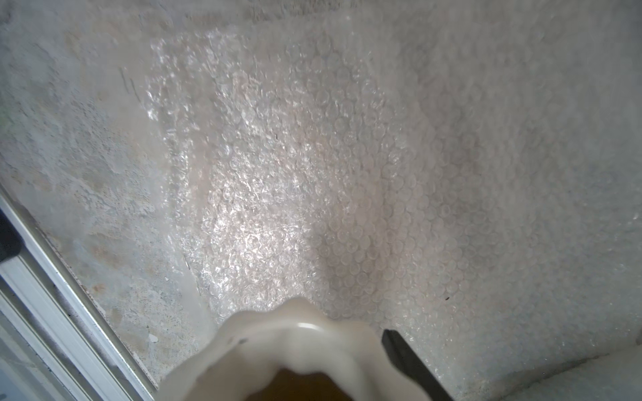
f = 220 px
What's the camera's distance to the surface at (380,69)? (Unit: cm) Digits only.
16.0

Estimate depth: the white ribbed scalloped-rim ceramic vase @ (284,351). (Unit: cm) Digits only.
6.4

How far back from the lens is the surface at (472,195)? (Unit: cm) Digits only.
18.5

I need the actual distance from the white ribbed scalloped-rim ceramic vase @ (284,351) to the surface at (472,195), not the on-screen one. (Unit: cm) Digits only.
19.2

I'd like the distance from the camera to the surface at (400,141). (Unit: cm) Digits only.
17.2

For this image, is the surface at (301,78) less than 9 centimeters away from the camera?
Nope

Farther one, the surface at (188,342) or the surface at (132,172)?
surface at (188,342)

